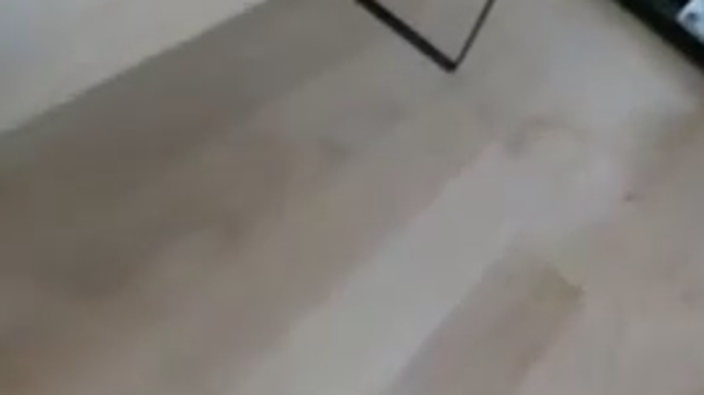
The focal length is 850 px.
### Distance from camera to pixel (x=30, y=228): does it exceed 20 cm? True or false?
true

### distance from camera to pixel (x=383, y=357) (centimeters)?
It's 37.6 cm away.

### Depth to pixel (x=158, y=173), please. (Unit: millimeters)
Looks like 405 mm.

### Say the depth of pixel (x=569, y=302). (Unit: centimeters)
43.2 cm from the camera.

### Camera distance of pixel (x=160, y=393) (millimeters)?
I'd say 336 mm.

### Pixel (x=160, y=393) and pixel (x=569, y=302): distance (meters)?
Roughly 0.210 m in a straight line.

